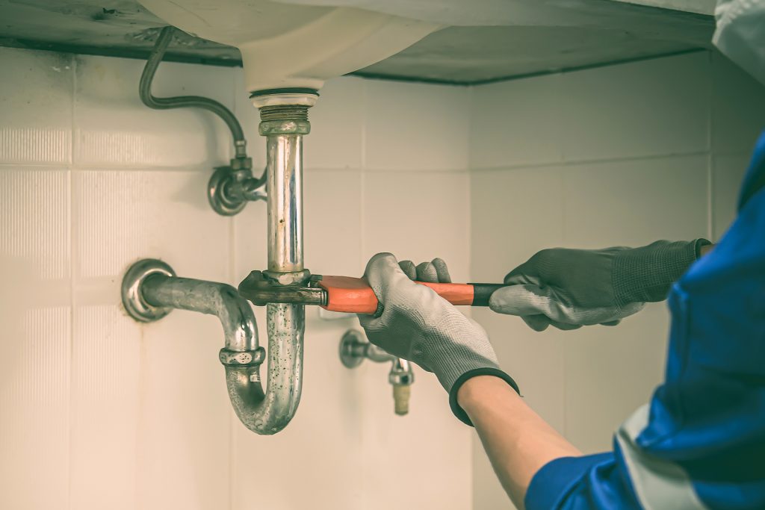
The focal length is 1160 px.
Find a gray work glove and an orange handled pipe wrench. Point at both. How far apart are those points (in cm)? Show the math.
Gray work glove: at (593, 283), depth ≈ 109.0 cm
Orange handled pipe wrench: at (351, 293), depth ≈ 103.2 cm
Difference in the image plane ≈ 22.6 cm
Depth difference = 109.0 - 103.2 = 5.8 cm
Straight-line distance = sqrt(difference in the image plane^2 + depth difference^2) = sqrt(22.6^2 + 5.8^2) = 23.3 cm
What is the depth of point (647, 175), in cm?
134.4
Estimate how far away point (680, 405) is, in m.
0.727
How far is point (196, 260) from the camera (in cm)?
128.0
